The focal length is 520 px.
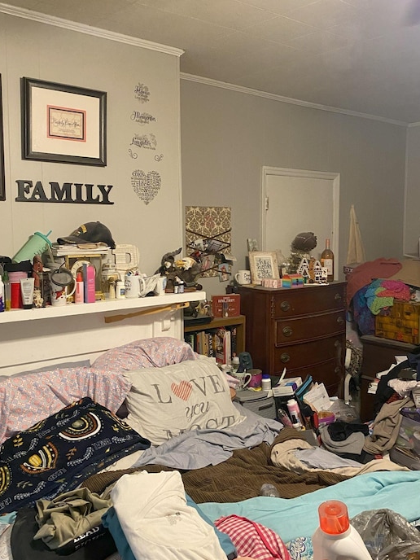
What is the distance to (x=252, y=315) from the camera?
153 inches

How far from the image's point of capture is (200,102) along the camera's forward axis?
374 cm

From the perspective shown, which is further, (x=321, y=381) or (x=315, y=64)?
(x=321, y=381)

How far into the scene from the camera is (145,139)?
118 inches

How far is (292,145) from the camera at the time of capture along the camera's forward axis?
436 cm

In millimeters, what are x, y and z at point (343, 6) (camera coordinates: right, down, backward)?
(618, -1265, -2349)

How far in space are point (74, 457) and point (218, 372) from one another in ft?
3.10

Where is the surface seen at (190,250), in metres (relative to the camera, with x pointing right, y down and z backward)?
(-0.14, -0.22, -3.77)

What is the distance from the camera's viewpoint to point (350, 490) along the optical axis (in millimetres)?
1959

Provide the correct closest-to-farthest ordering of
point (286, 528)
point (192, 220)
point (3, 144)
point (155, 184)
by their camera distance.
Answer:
point (286, 528) → point (3, 144) → point (155, 184) → point (192, 220)

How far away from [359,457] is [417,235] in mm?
3251

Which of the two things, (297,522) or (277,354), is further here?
(277,354)

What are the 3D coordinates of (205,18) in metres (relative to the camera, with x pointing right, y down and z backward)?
(-0.02, -1.30, -2.55)

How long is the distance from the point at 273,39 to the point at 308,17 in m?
0.36

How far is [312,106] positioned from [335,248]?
130 cm

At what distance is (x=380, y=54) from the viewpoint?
305 centimetres

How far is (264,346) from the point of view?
12.5 feet

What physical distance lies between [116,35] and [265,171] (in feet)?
5.74

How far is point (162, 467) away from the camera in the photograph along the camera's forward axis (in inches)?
85.9

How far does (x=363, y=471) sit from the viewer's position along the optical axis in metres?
2.22

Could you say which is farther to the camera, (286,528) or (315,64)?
(315,64)

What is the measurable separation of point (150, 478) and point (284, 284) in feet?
8.51

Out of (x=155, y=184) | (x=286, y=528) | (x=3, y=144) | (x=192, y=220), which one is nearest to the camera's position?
(x=286, y=528)
